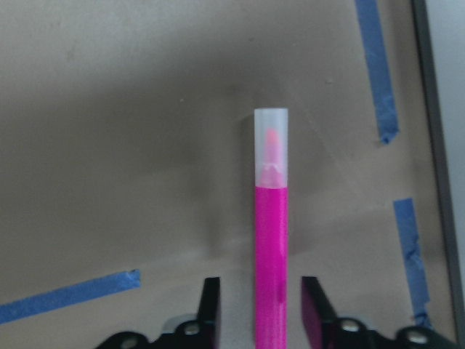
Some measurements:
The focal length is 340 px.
Forward gap along the gripper's pointing direction between gripper tips and the pen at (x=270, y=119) (centimetres)?
~0.6 centimeters

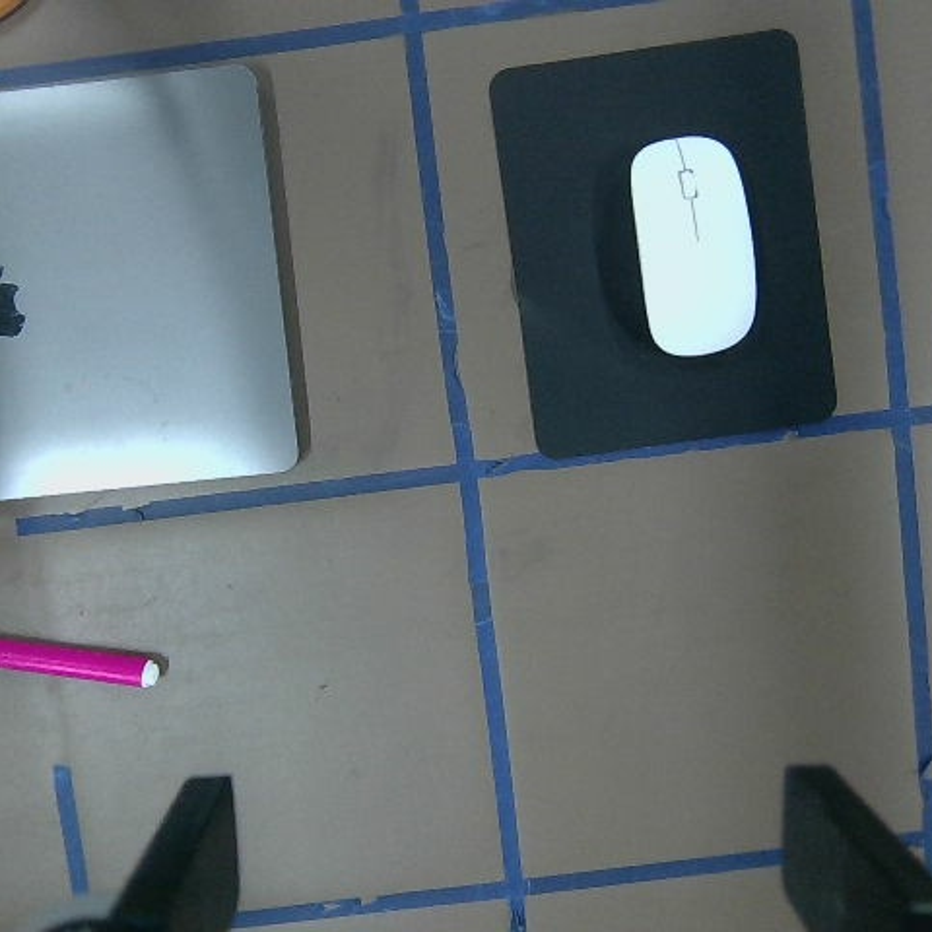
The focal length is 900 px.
Forward gap along the gripper's pointing direction between gripper tips and the notebook at (x=47, y=296) (centimetres)?
~33.9 centimeters

